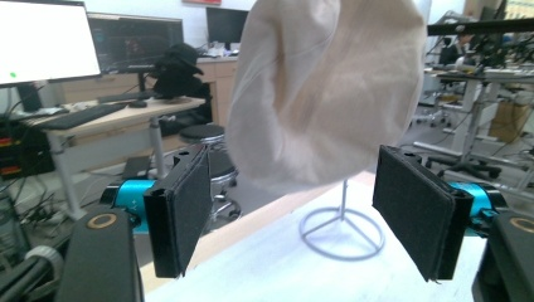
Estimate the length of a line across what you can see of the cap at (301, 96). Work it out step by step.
Real size ≈ 17.8 cm
Opposite edges: (232, 96), (420, 96)
Size in the image = 420 - 232 = 188 px
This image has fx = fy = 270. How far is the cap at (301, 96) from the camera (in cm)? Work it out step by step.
Depth = focal length · real size / size in the image = 270 · 17.8 / 188 = 25.6 cm
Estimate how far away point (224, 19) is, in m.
3.101
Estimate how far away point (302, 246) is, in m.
0.426
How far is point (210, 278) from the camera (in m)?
0.367
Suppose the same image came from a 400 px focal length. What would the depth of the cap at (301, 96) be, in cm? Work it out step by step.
Depth = focal length · real size / size in the image = 400 · 17.8 / 188 = 37.9 cm
